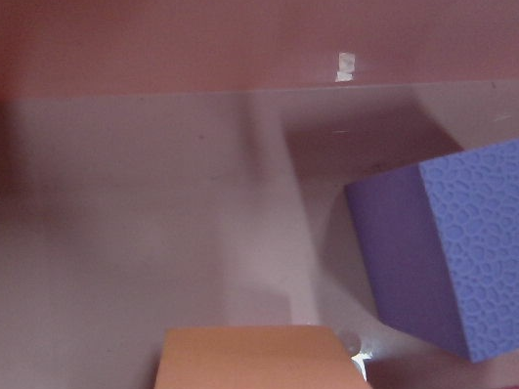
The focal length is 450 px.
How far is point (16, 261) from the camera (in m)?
0.181
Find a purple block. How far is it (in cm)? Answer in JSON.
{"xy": [445, 225], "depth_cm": 13.5}
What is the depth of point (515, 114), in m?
0.205
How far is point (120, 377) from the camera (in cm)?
18.1
